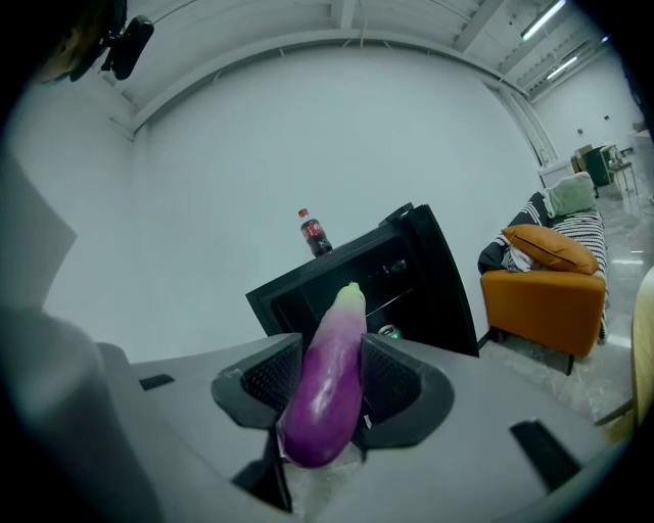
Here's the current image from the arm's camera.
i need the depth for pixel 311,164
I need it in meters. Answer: about 0.668 m
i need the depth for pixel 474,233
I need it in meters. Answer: about 0.719 m
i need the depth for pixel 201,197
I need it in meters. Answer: about 0.630 m
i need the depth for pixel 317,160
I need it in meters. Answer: about 0.670 m
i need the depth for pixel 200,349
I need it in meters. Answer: about 0.611 m
